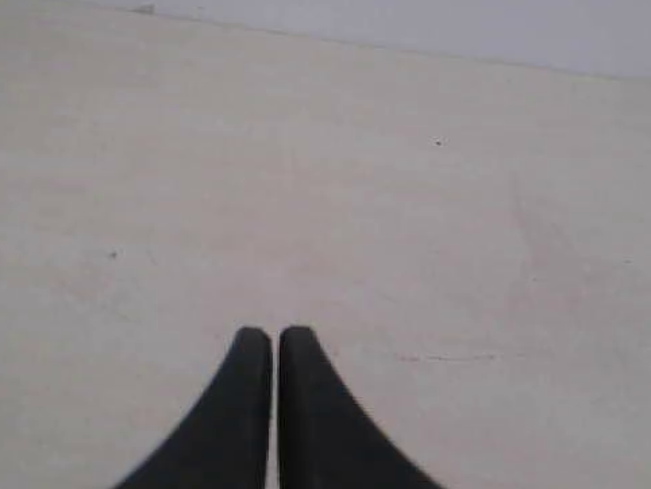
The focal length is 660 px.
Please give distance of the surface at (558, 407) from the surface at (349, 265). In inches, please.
5.3 inches
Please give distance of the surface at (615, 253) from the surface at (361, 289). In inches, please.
7.1 inches
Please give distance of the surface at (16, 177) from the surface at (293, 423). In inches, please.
15.8 inches
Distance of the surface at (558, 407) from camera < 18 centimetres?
no
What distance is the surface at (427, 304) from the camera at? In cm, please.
39.0 centimetres
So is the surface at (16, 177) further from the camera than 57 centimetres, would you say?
no
